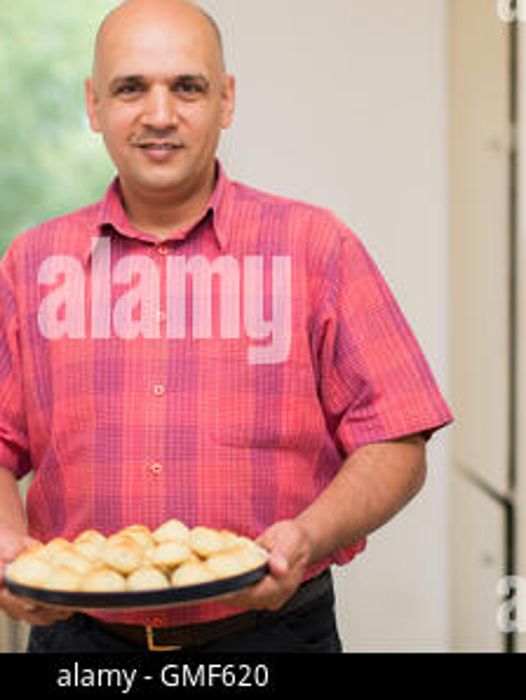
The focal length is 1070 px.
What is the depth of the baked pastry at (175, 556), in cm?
101.8
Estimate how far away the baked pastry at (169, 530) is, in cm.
107.5
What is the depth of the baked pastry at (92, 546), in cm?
106.6
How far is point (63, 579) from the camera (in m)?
0.986
